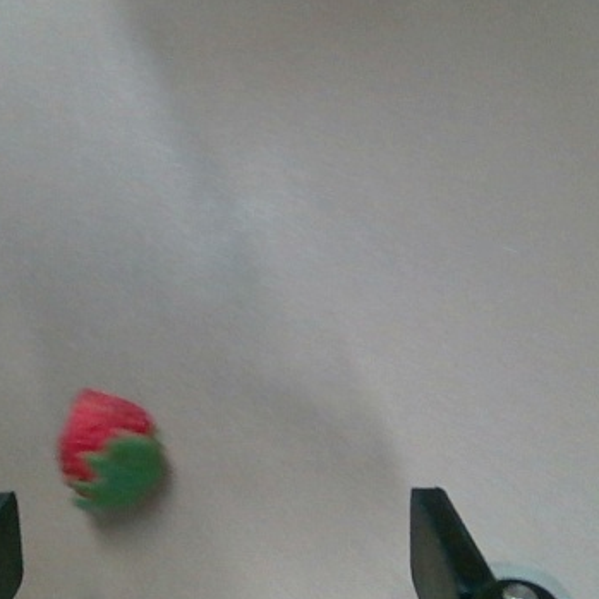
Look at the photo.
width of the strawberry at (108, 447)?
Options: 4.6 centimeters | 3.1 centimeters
3.1 centimeters
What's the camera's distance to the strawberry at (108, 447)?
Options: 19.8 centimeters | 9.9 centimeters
19.8 centimeters
